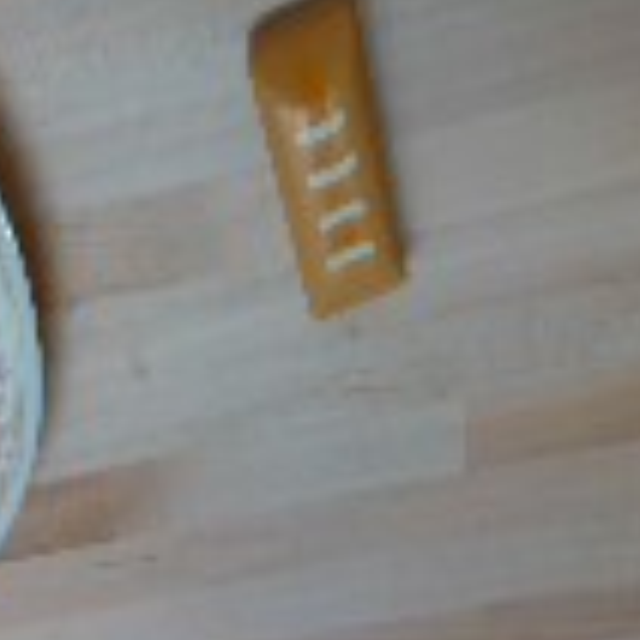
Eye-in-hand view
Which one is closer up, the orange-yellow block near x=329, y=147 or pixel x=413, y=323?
The orange-yellow block near x=329, y=147.
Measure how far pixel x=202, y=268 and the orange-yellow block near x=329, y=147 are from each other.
77 millimetres.
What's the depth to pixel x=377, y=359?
356 millimetres.
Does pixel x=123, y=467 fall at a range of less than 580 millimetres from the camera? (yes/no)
Yes.
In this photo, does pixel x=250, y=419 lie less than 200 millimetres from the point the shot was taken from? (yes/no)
No.
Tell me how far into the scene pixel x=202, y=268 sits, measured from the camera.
338 millimetres.
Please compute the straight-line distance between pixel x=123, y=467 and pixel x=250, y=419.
68 millimetres.
